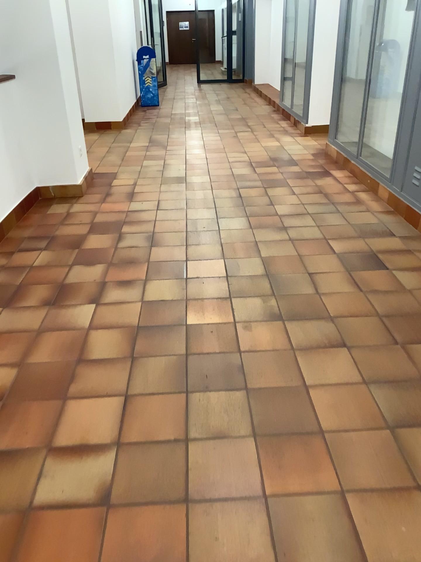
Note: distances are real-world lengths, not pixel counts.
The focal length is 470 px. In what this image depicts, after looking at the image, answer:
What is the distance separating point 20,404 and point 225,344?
3.06 feet

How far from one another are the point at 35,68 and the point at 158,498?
356cm

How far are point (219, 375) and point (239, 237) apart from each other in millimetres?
1529

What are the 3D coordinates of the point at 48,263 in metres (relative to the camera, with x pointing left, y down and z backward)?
(1.06, -0.08, -3.07)

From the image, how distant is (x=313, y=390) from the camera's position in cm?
192

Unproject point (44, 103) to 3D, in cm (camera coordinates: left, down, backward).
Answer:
(140, -145, -394)

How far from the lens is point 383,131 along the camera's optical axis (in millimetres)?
4473

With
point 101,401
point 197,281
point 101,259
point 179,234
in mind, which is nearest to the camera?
point 101,401

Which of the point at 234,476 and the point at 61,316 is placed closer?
the point at 234,476

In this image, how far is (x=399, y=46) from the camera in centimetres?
413

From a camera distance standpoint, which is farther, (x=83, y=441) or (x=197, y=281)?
(x=197, y=281)

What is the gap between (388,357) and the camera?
6.88 ft

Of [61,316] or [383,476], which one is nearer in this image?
[383,476]

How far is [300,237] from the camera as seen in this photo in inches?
132

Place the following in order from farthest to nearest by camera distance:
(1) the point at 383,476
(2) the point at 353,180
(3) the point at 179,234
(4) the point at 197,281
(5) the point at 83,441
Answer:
1. (2) the point at 353,180
2. (3) the point at 179,234
3. (4) the point at 197,281
4. (5) the point at 83,441
5. (1) the point at 383,476

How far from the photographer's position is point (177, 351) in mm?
2195

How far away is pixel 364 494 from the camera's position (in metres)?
1.48

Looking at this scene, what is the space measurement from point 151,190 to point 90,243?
1201 mm

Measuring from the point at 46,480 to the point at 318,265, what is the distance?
1987mm

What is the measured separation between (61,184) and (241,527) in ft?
11.9

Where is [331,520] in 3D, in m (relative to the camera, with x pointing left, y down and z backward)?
(-0.37, 0.74, -1.40)

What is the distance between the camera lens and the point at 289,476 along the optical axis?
5.09 ft

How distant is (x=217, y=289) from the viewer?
8.85 feet
